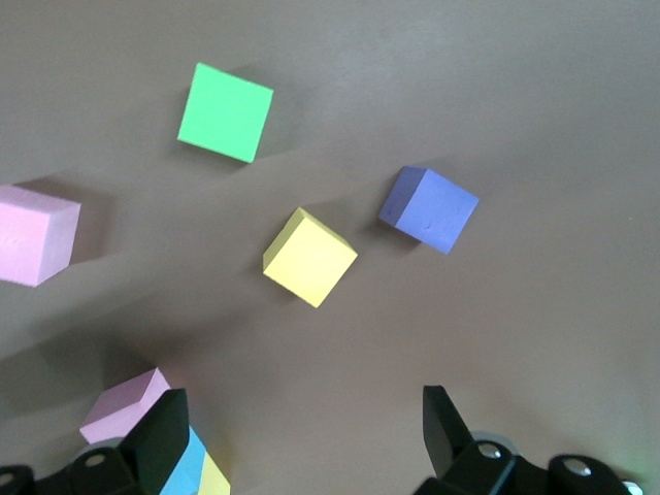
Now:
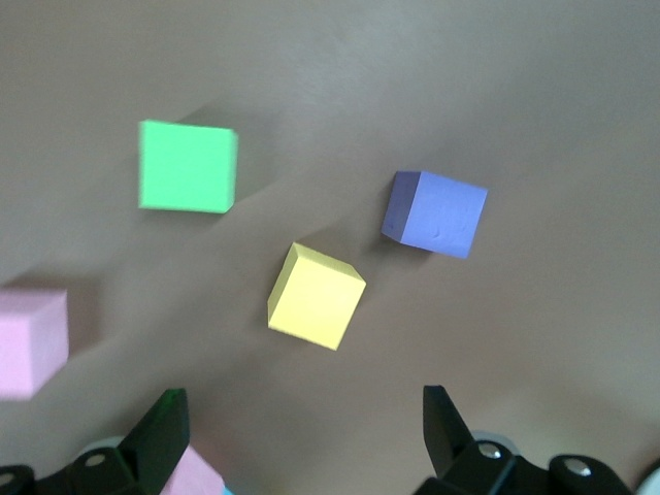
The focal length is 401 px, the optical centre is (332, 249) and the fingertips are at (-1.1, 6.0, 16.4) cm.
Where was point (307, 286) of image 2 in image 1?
[305, 247]
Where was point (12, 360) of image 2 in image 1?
[27, 249]
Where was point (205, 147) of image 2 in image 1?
[247, 101]
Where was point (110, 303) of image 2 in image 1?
[120, 223]
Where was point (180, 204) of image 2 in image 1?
[213, 145]
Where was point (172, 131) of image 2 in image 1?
[221, 79]
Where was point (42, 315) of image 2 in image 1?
[60, 216]
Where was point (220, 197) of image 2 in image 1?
[249, 148]
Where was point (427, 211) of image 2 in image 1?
[424, 205]
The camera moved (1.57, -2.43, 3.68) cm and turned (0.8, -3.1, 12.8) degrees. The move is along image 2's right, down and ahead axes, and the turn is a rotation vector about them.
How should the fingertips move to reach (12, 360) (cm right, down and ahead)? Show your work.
Match in image 1: (27, 249)
Lens distortion: small
With the camera's turn undone = (27, 249) rotated by (-0.8, 3.1, -12.8) degrees = (67, 317)
Shift in x = 67 - 12 = 55 px
Pixels from centre = 67 - 332 = -265 px
Depth = (focal length × move right - pixels from centre × move ahead) / shift = (401 × 1.57 - (-265) × 3.68) / 55 = (629.57 - (-975.2)) / 55 = 1604.77 / 55 = 29.2 cm
Right of the camera ≈ -23.6 cm
Down from the camera ≈ 8.2 cm
Offset = (right, down, depth) - fingertips = (-23.6, 8.2, 29.2) - (-1.1, 6.0, 16.4) = (-22.5, 2.2, 12.8) cm
Would the fingertips close on that exact spot? no
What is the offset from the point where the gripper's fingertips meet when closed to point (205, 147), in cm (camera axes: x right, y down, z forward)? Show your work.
Match in image 1: (247, 101)
Lens distortion: small
With the camera's turn undone = (247, 101) rotated by (-0.8, 3.1, -12.8) degrees = (240, 129)
Shift in x = 240 - 205 = 35 px
Pixels from centre = 240 - 332 = -92 px
Depth = (focal length × move right - pixels from centre × move ahead) / shift = (401 × 1.57 - (-92) × 3.68) / 35 = (629.57 - (-338.56)) / 35 = 968.13 / 35 = 27.7 cm
Right of the camera = (x - centre x) × depth / focal length = (205 - 332) × 27.7 / 401 = -8.8 cm
Down from the camera = (y - centre y) × depth / focal length = (147 - 249) × 27.7 / 401 = -7.0 cm
Offset = (right, down, depth) - fingertips = (-8.8, -7.0, 27.7) - (-1.1, 6.0, 16.4) = (-7.7, -13.0, 11.3) cm
Would the fingertips close on that exact spot? no
